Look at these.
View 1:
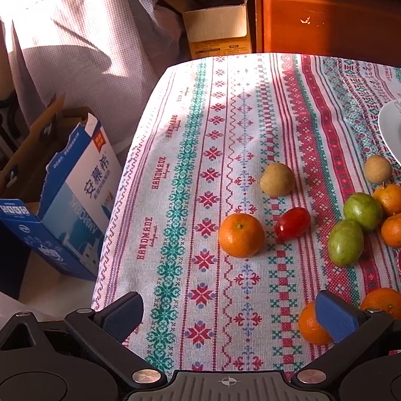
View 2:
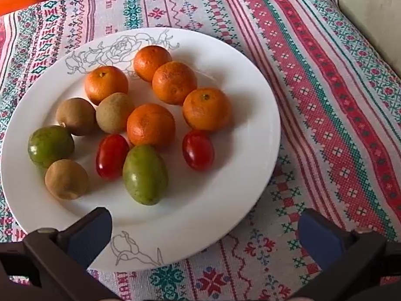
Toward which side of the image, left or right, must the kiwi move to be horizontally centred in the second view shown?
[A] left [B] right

B

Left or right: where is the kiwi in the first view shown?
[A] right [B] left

A

